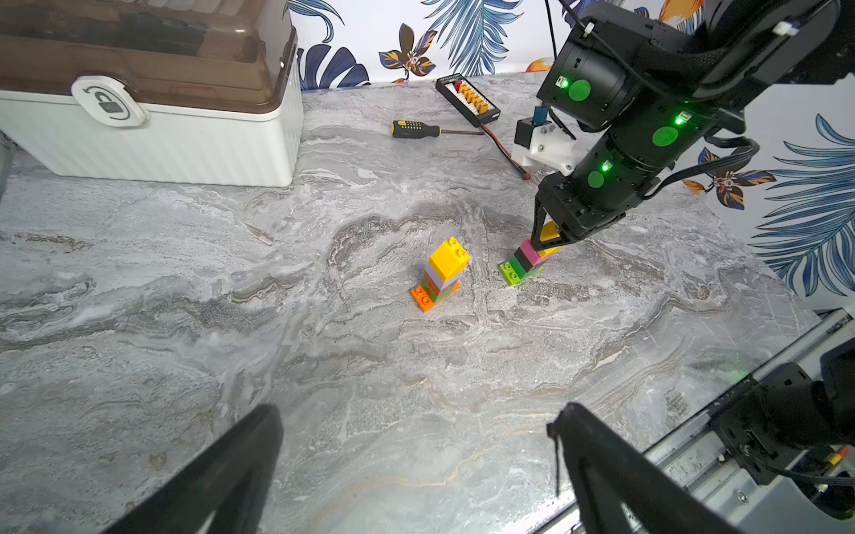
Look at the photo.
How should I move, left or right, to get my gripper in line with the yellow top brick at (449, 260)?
Right

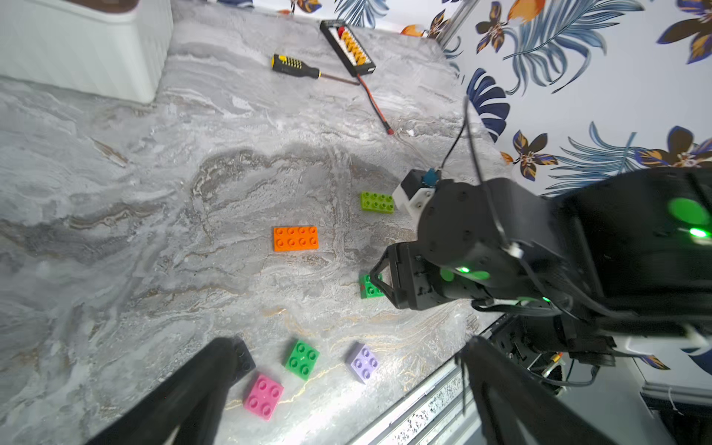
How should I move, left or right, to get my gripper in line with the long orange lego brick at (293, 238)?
Left

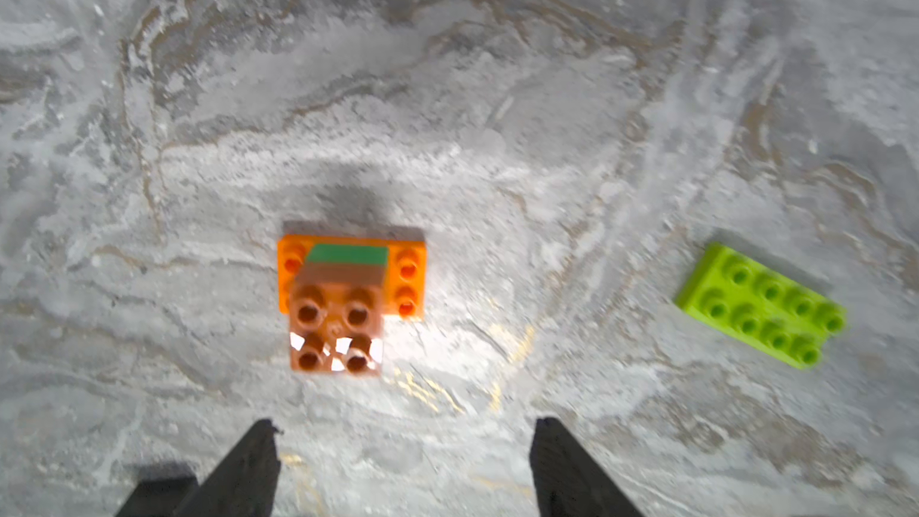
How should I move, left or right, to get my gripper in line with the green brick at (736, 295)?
Right

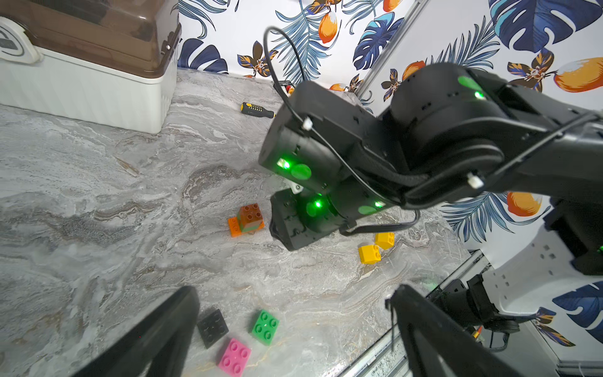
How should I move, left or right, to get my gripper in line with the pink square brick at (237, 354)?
Left

